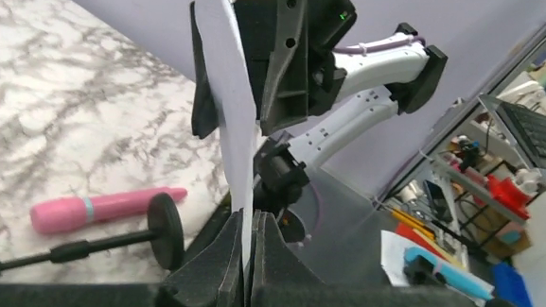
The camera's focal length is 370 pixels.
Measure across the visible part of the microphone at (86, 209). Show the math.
Physical size: about 23.1 cm
Endpoints: (31, 221), (185, 190)
Apparent size = sqrt((185 - 31)^2 + (221 - 190)^2) = 157 px
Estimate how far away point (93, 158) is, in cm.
62.3
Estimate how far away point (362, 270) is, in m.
0.759
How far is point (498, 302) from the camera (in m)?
0.857
